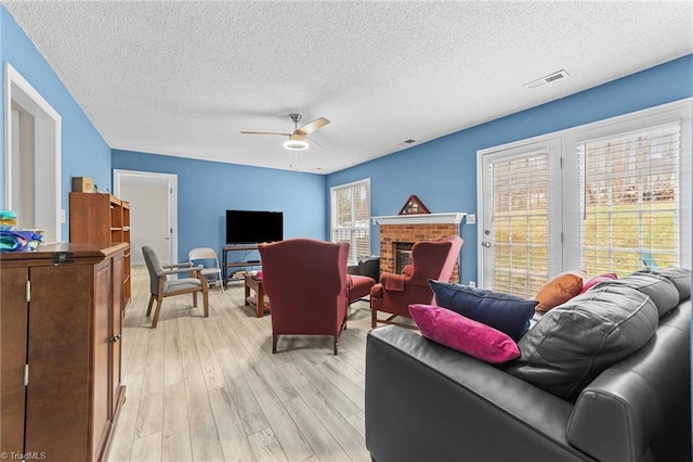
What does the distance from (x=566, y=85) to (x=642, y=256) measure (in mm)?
1601

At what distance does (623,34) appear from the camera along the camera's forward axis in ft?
6.48

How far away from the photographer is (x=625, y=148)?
8.44 ft

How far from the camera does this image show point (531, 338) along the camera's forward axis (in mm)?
1036

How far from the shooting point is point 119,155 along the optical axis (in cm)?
480

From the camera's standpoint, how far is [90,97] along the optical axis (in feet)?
9.38

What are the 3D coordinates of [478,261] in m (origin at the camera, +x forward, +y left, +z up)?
(3.76, -1.64, -0.39)

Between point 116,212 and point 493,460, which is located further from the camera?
point 116,212

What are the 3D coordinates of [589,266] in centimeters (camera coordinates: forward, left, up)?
(281, -228, -33)

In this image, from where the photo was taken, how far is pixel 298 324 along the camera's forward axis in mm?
2641

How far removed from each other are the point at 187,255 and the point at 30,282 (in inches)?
183

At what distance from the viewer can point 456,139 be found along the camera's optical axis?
402cm

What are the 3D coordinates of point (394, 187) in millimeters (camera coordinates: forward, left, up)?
(5109, -819, 746)

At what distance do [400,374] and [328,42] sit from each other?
2.08 m

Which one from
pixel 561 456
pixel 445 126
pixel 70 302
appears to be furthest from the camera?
pixel 445 126

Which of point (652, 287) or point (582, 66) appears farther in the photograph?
point (582, 66)

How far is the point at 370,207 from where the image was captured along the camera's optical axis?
5684mm

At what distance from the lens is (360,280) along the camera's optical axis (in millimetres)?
3506

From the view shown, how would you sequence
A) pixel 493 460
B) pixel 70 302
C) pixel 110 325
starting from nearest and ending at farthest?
1. pixel 493 460
2. pixel 70 302
3. pixel 110 325

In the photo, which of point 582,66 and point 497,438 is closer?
point 497,438

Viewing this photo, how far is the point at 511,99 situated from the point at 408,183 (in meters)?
2.02

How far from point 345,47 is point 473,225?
104 inches

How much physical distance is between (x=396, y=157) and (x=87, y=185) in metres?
4.07
